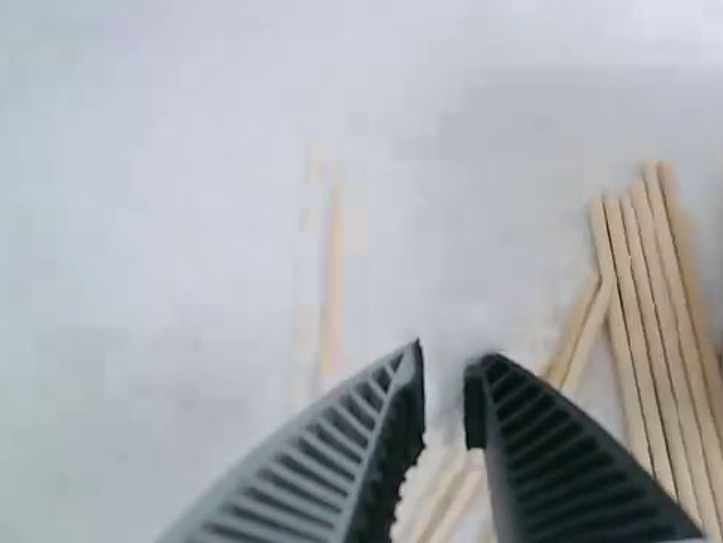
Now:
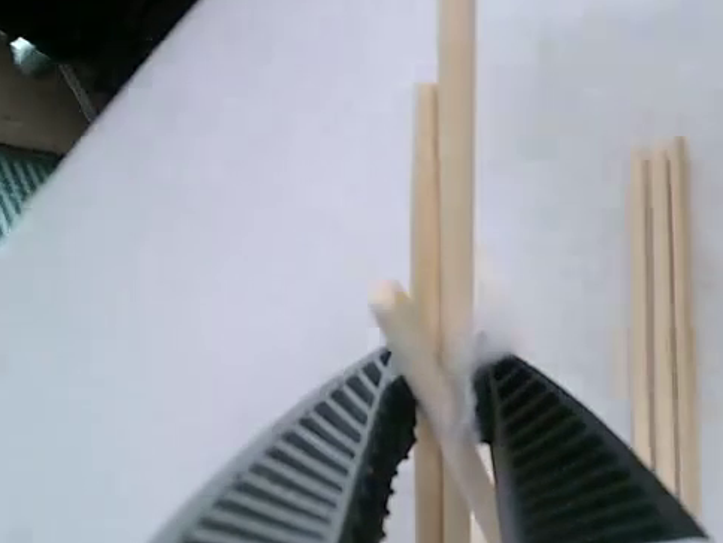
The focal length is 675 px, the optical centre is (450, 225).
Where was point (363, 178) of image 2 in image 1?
[281, 140]
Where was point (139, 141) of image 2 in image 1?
[58, 17]
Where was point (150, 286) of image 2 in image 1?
[24, 164]
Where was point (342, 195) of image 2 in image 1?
[256, 148]
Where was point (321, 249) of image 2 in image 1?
[219, 190]
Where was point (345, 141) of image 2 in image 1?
[275, 100]
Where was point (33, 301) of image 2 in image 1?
out of view
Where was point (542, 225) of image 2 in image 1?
[429, 239]
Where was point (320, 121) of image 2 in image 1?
[256, 72]
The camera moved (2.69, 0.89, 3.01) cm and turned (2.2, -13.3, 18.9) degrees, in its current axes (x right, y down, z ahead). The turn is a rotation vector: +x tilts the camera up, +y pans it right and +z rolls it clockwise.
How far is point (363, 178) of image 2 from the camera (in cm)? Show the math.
Match in image 1: (281, 140)
Lens distortion: small
With the camera's turn undone = (281, 140) rotated by (-2.2, 13.3, -18.9) degrees = (425, 200)
Shift in x = 425 - 363 = 62 px
Pixels from centre = 425 - 450 = -25 px
Depth = (focal length × move right - pixels from centre × move ahead) / shift = (675 × 2.69 - (-25) × 3.01) / 62 = (1815.75 - (-75.25)) / 62 = 1891 / 62 = 30.5 cm
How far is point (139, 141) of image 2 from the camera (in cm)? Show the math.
Match in image 1: (58, 17)
Lens distortion: small
With the camera's turn undone = (58, 17) rotated by (-2.2, 13.3, -18.9) degrees = (210, 163)
Shift in x = 210 - 139 = 71 px
Pixels from centre = 210 - 450 = -240 px
Depth = (focal length × move right - pixels from centre × move ahead) / shift = (675 × 2.69 - (-240) × 3.01) / 71 = (1815.75 - (-722.4)) / 71 = 2538.15 / 71 = 35.7 cm
